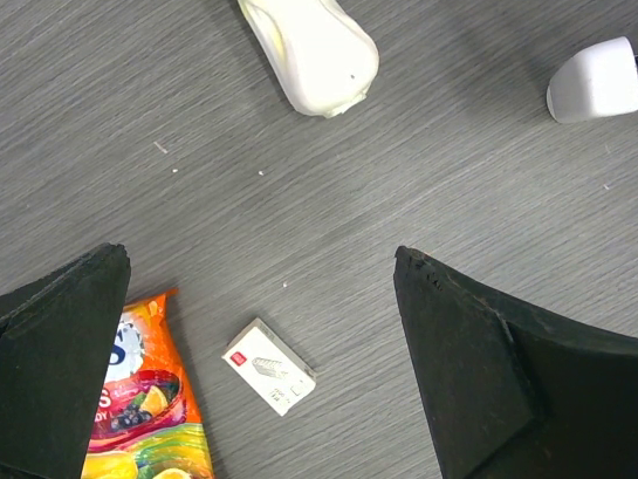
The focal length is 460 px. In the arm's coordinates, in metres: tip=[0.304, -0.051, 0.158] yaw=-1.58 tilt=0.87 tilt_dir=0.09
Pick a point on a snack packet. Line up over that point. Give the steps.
Snack packet: at (148, 432)
Going straight down, the gripper lands at: (287, 226)
Error right in the image: about -0.083 m
Error up in the image: about -0.127 m
Image right, in the arm's axes = (cos(yaw), sin(yaw)) = (cos(-1.58), sin(-1.58)) = (-0.009, -1.000)
Image up, in the arm's axes = (-sin(yaw), cos(yaw)) = (1.000, -0.009)
Move = error right * image right + error up * image up = -0.083 * (-0.009, -1.000) + (-0.127) * (1.000, -0.009) = (-0.126, 0.084) m
Target = tip + move = (0.304, -0.051) + (-0.126, 0.084) = (0.178, 0.033) m
Distance to move = sqrt((-0.126)^2 + 0.084^2) = 0.151 m
Lined up already (within 0.02 m)? 0.151 >= 0.02, so no
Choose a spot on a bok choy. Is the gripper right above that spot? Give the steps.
Bok choy: at (322, 56)
Going straight down, the gripper lands at: (287, 226)
Error right in the image: about 0.021 m
Error up in the image: about 0.089 m
Image right, in the arm's axes = (cos(yaw), sin(yaw)) = (cos(-1.58), sin(-1.58)) = (-0.009, -1.000)
Image up, in the arm's axes = (-sin(yaw), cos(yaw)) = (1.000, -0.009)
Move = error right * image right + error up * image up = 0.021 * (-0.009, -1.000) + 0.089 * (1.000, -0.009) = (0.089, -0.022) m
Target = tip + move = (0.304, -0.051) + (0.089, -0.022) = (0.393, -0.073) m
Distance to move = sqrt(0.089^2 + (-0.022)^2) = 0.092 m
Lined up (within 0.02 m)? 0.092 >= 0.02, so no
